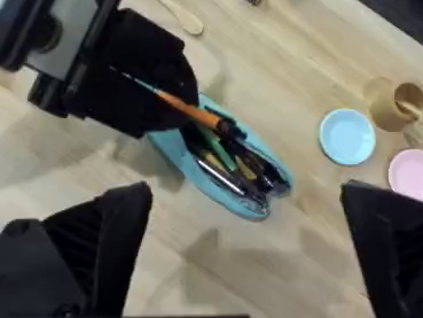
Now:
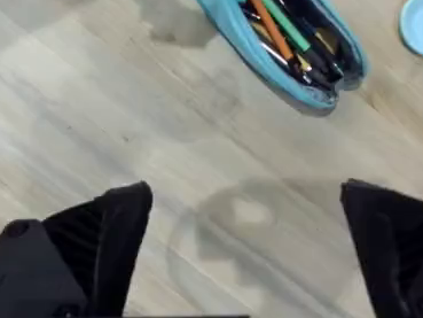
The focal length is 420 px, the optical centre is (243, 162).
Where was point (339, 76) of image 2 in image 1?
[270, 187]
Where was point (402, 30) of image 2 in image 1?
[322, 143]
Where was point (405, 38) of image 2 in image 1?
[325, 150]
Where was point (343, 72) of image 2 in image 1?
[272, 184]
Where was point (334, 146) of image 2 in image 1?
[270, 250]
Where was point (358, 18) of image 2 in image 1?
[283, 134]
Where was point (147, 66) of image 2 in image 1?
[92, 185]
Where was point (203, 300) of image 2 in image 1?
out of view
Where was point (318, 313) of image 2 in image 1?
out of view
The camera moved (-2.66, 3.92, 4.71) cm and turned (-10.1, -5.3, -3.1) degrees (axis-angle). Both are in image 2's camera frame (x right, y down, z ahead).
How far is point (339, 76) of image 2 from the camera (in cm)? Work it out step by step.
In image 1: (270, 187)
Lens distortion: small
Corrected for the turn = (270, 187) rotated by (10.1, 5.3, 3.1) degrees = (310, 115)
Parallax in y = 115 - 76 = 39 px
Pixels from centre = 115 - 162 = -47 px
Depth = (focal length * move down - pixels from centre * move ahead) / parallax = (420 * 3.92 - (-47) * 4.71) / 39 = (1646.4 - (-221.37)) / 39 = 1867.77 / 39 = 47.9 cm
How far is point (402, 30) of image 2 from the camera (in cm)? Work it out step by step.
In image 1: (322, 143)
Lens distortion: small
Corrected for the turn = (322, 143) rotated by (10.1, 5.3, 3.1) degrees = (369, 72)
Parallax in y = 72 - 30 = 42 px
Pixels from centre = 72 - 162 = -90 px
Depth = (focal length * move down - pixels from centre * move ahead) / parallax = (420 * 3.92 - (-90) * 4.71) / 42 = (1646.4 - (-423.9)) / 42 = 2070.3 / 42 = 49.3 cm
